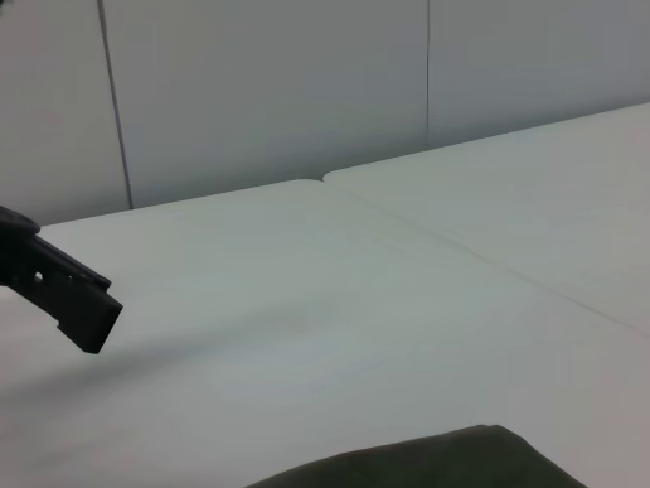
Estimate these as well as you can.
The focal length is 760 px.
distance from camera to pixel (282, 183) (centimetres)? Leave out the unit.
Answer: 88.1
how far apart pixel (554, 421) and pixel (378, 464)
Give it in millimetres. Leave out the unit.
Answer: 104
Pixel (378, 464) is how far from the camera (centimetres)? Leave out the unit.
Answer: 38.1
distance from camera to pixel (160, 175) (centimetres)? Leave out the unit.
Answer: 85.9
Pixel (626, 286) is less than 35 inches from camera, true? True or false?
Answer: true
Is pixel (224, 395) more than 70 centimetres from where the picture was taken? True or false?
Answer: false
